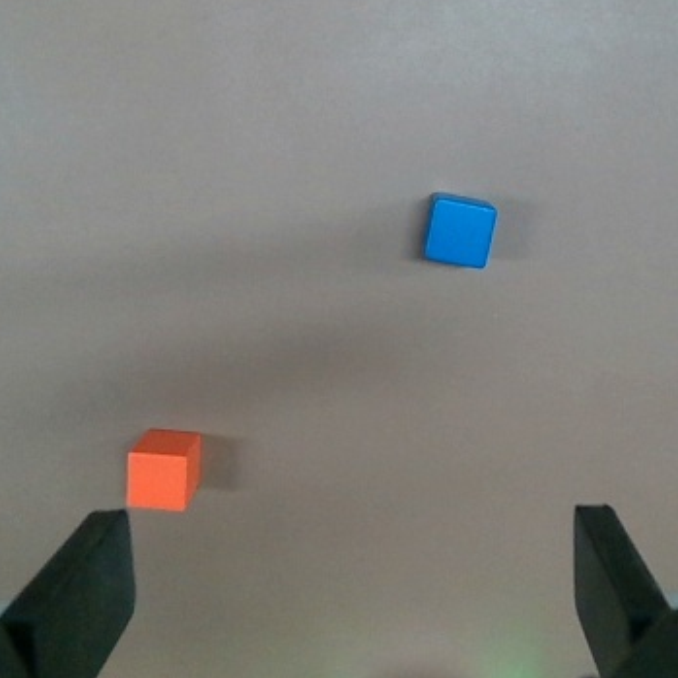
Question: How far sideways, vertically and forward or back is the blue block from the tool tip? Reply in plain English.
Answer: Shift 59 mm right, 20 mm up and 435 mm forward.

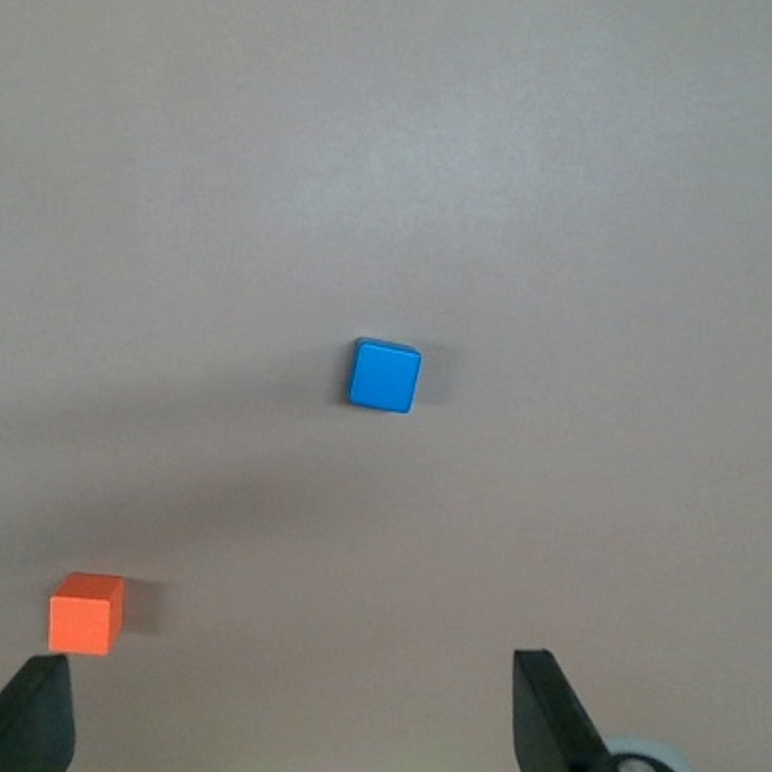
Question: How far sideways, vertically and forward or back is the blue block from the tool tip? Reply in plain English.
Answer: Shift 50 mm right, 22 mm up and 438 mm forward.

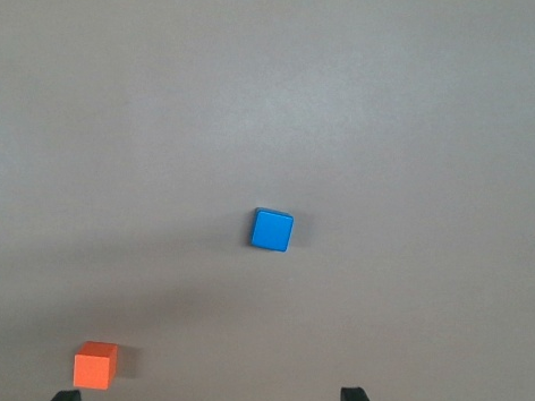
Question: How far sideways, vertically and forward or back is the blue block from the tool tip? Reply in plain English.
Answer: Shift 60 mm right, 18 mm up and 441 mm forward.

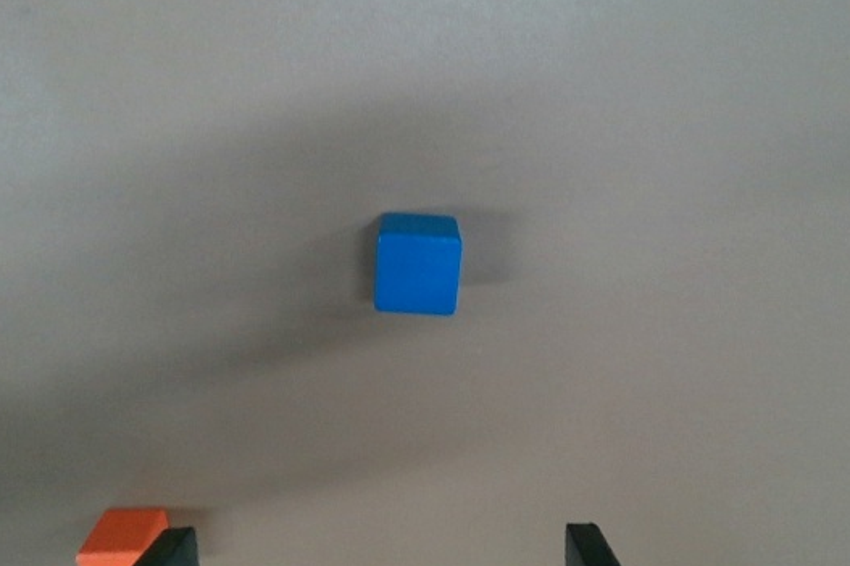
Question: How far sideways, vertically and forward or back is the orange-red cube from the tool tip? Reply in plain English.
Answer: Shift 210 mm left, 153 mm down and 283 mm forward.

